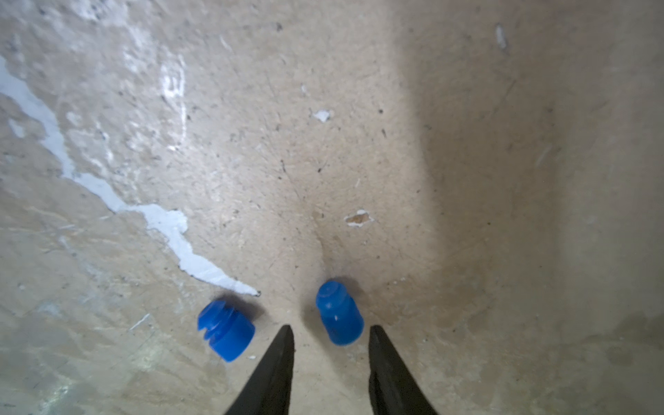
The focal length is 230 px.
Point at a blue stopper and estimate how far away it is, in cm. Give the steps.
Location: (342, 319)
Opposite edges: (322, 320), (355, 304)
Apparent span = √((355 − 322)² + (320 − 304)²) = 37 px
Physical span ≈ 1.5 cm
Depth = focal length × physical span ÷ apparent span = 230 × 1.5 ÷ 37 = 9.3 cm
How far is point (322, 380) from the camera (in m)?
0.125
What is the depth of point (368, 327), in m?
0.114
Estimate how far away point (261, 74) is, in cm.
7.0
